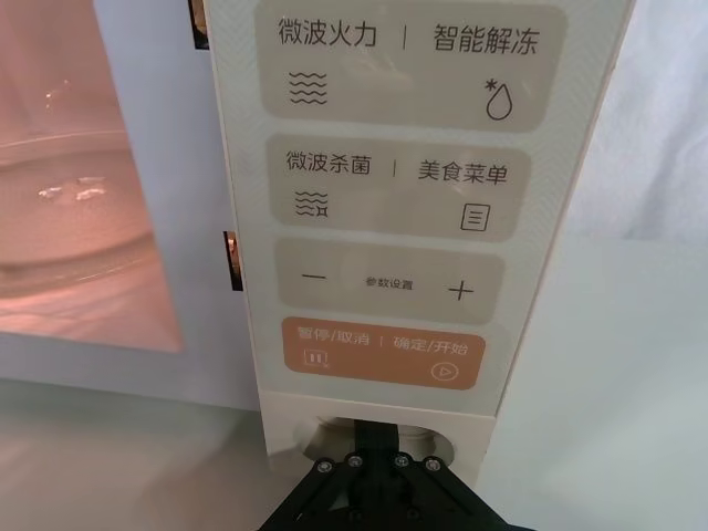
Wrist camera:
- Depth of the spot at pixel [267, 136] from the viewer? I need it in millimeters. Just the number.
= 97
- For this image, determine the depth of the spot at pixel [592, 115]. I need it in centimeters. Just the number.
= 8.7
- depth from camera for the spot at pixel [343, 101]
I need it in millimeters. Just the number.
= 91
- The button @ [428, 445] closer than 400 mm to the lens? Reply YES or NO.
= YES
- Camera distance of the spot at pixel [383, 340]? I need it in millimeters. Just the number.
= 126
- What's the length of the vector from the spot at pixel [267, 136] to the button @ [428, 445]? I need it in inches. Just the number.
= 4.8
